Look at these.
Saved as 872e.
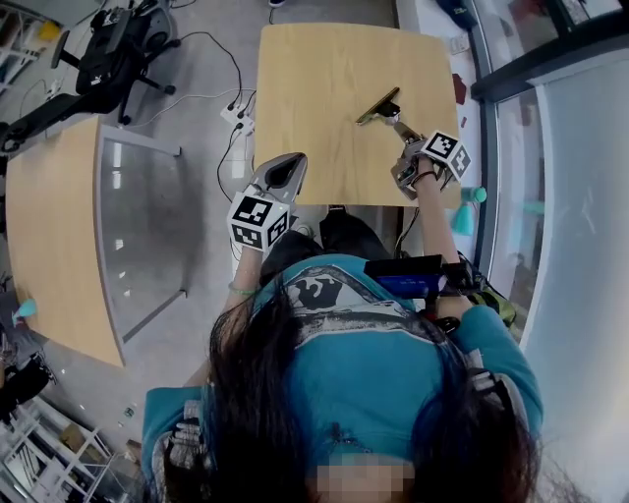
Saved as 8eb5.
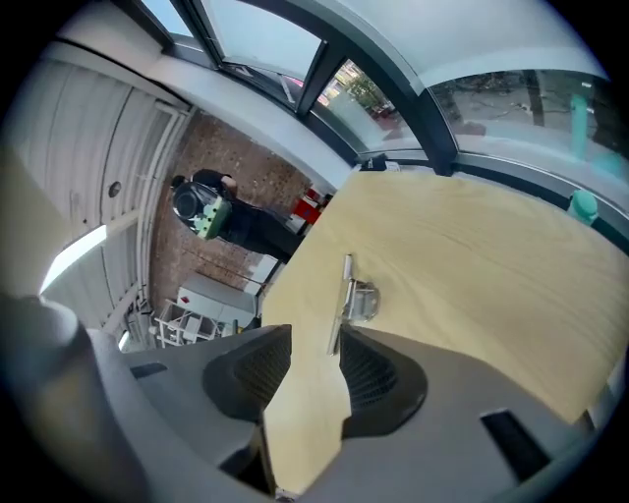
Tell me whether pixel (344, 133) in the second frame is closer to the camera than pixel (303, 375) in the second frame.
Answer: No.
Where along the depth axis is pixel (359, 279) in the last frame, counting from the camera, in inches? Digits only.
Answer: 9.0
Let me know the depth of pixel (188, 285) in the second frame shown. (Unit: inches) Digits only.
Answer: 83.0
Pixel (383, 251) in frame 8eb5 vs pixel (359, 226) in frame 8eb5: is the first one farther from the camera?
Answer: No.
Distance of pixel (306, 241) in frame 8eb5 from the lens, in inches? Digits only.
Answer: 18.3
